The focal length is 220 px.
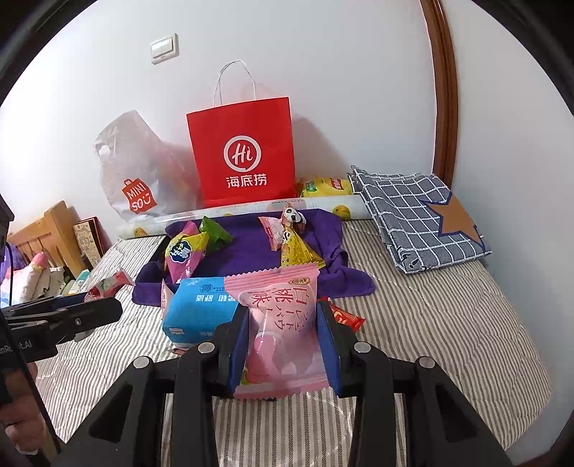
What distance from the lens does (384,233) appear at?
38.0 cm

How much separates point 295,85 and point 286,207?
0.340 meters

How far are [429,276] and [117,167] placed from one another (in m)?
0.686

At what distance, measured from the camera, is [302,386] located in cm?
9.3

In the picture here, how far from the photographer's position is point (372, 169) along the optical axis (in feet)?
1.902

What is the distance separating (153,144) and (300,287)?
507 mm

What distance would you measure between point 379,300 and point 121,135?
59.0 cm

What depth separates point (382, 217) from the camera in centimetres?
37.5

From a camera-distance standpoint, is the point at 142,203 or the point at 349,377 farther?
the point at 142,203

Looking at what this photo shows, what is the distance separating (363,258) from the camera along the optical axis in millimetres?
374

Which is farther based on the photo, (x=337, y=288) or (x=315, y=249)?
(x=315, y=249)

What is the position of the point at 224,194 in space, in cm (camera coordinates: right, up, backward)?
(-14.3, 13.1, -50.6)

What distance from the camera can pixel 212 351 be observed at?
7.5cm

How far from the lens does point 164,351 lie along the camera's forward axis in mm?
243

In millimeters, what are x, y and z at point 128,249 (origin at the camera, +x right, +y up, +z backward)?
(-392, 1, -461)

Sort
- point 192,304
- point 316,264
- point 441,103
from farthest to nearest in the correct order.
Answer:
point 441,103 → point 192,304 → point 316,264

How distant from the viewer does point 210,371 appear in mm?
68
